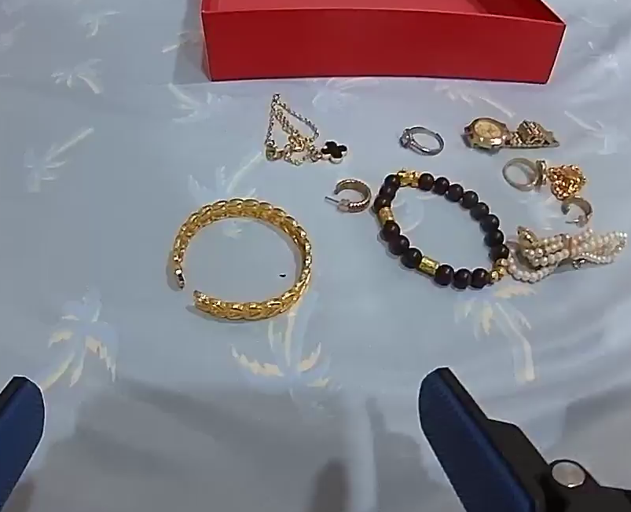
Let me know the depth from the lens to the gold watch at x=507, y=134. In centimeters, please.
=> Close to 25.5 cm.
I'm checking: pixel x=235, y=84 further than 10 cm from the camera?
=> Yep.
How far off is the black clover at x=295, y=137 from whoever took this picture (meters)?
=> About 0.251 m.
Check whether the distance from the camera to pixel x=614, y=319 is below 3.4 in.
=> Nope.
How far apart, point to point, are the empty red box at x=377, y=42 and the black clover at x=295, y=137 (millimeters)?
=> About 86 mm.
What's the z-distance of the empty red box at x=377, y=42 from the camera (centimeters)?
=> 27.3 cm.
